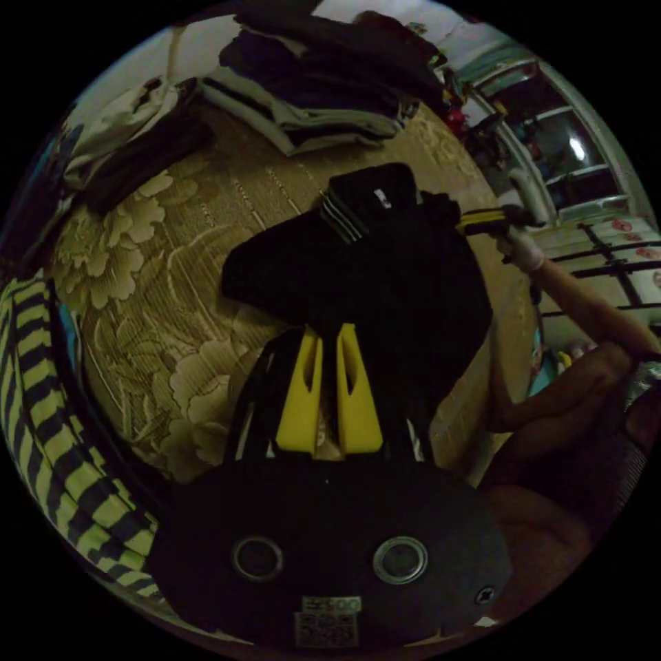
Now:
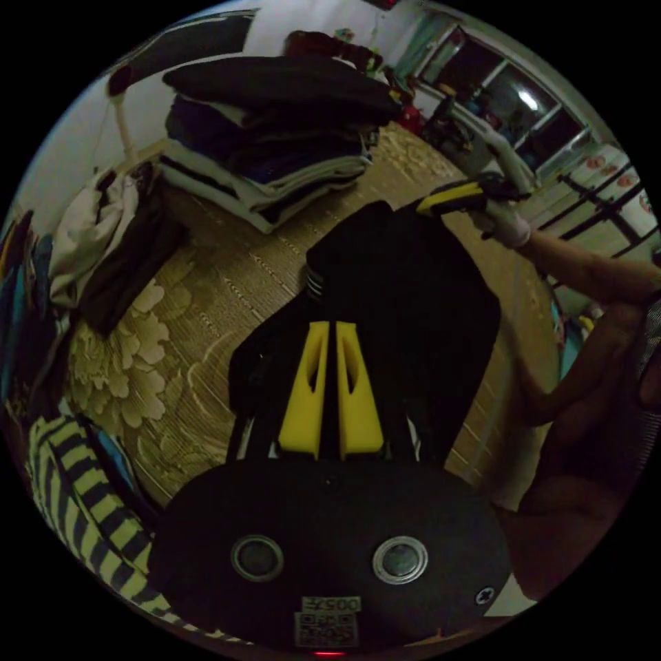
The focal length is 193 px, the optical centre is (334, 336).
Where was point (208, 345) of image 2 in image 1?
[199, 233]
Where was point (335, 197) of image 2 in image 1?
[360, 149]
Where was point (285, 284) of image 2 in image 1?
[292, 199]
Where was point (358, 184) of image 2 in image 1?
[384, 147]
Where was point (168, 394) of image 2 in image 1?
[143, 274]
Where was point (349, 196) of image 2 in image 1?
[373, 153]
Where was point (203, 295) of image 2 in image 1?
[209, 189]
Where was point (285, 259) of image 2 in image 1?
[298, 180]
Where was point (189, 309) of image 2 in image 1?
[192, 199]
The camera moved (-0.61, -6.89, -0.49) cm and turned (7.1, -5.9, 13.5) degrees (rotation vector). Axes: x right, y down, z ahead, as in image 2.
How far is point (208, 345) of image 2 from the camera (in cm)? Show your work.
Match in image 1: (199, 233)
Lens distortion: too large to triangulate
Estimated depth ≈ 20.1 cm
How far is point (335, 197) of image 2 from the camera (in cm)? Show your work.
Match in image 1: (360, 149)
Lens distortion: too large to triangulate
Estimated depth ≈ 31.6 cm
